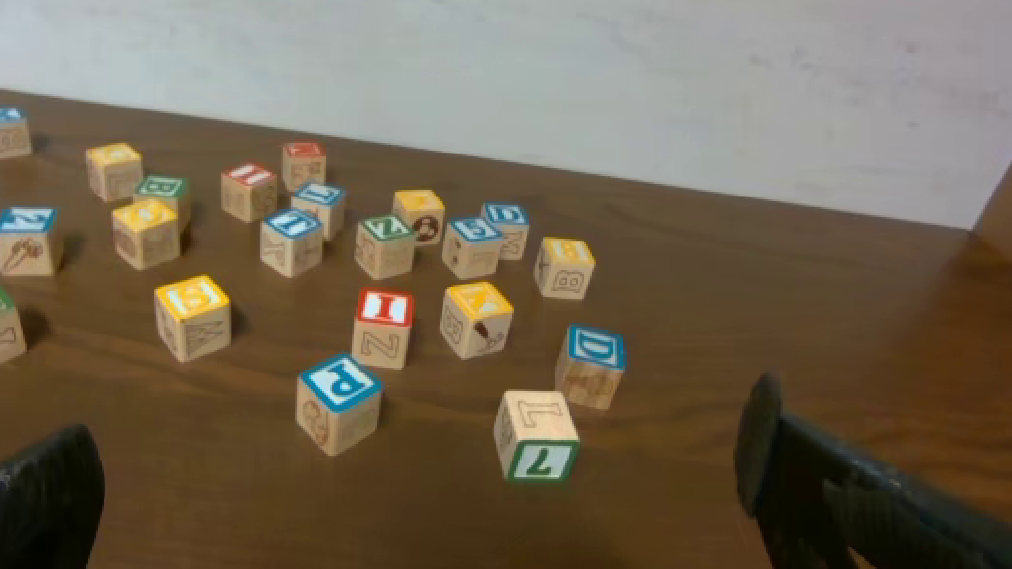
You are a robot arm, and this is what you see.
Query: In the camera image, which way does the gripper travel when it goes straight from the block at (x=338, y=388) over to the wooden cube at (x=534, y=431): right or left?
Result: Right.
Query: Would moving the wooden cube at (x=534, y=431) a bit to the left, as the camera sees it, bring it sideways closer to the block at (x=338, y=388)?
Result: Yes.
